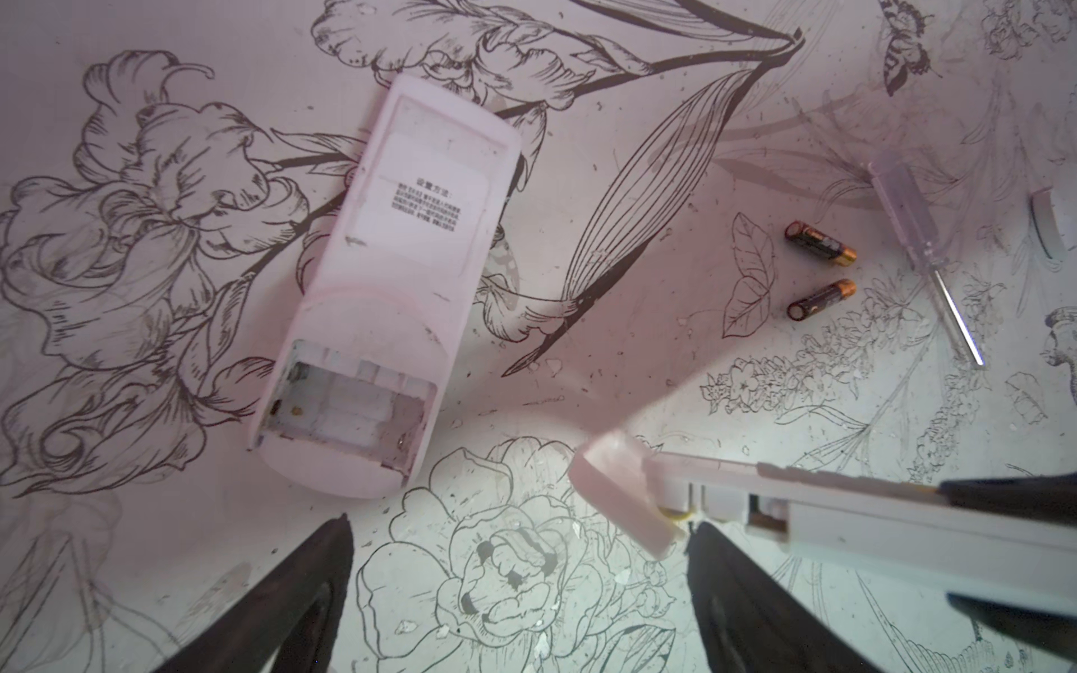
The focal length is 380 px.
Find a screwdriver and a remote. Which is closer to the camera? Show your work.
Screwdriver: at (926, 257), depth: about 23.5 cm
Remote: at (373, 292), depth: about 13.4 cm
Compare the depths: 13.4 < 23.5
Closer: remote
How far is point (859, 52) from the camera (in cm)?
25.0
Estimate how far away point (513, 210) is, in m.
0.170
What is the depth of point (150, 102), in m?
0.135
